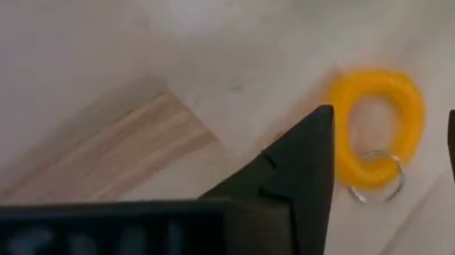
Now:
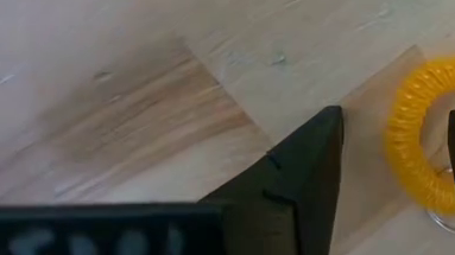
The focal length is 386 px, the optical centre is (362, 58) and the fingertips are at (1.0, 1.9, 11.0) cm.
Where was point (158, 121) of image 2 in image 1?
[142, 144]
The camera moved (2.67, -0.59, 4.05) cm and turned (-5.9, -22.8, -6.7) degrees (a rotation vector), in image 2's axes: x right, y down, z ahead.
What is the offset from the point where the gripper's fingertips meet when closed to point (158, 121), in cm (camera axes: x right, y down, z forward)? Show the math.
Same point in image 1: (142, 144)
Lens distortion: small
With the camera's turn undone = (142, 144) rotated by (5.9, 22.8, 6.7) degrees = (312, 80)
Shift in x = 312 − 158 = 154 px
Pixels from centre = 312 − 362 = -50 px
Depth = (focal length × move right − pixels from centre × move ahead) ÷ shift = (386 × 2.67 − (-50) × 4.05) ÷ 154 = (1030.62 − (-202.5)) ÷ 154 = 1233.12 ÷ 154 = 8.0 cm
Right of the camera = (x − centre x) × depth ÷ focal length = (158 − 362) × 8.0 ÷ 386 = -4.2 cm
Down from the camera = (y − centre y) × depth ÷ focal length = (121 − 58) × 8.0 ÷ 386 = 1.3 cm
From the fingertips = (right, down, depth) − fingertips = (-4.2, 1.3, 8.0) − (1.0, 1.9, 11.0) = (-5.2, -0.6, -3.0) cm
If I closed now, would that point be between the fingertips? no
